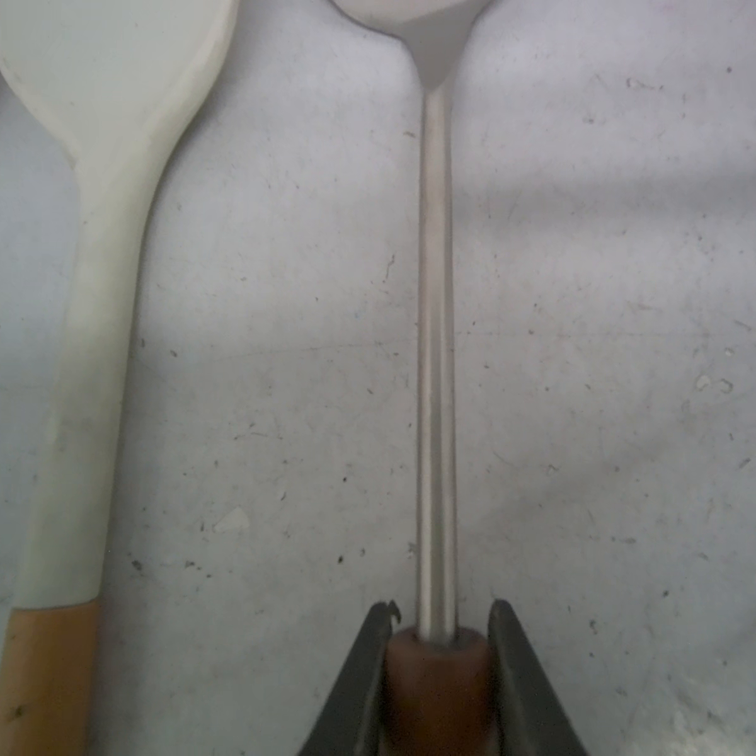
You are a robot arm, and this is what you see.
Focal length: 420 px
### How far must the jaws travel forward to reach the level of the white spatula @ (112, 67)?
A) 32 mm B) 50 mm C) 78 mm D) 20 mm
C

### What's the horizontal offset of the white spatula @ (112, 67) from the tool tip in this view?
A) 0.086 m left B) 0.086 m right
A

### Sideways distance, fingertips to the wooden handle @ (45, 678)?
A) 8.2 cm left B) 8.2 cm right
A

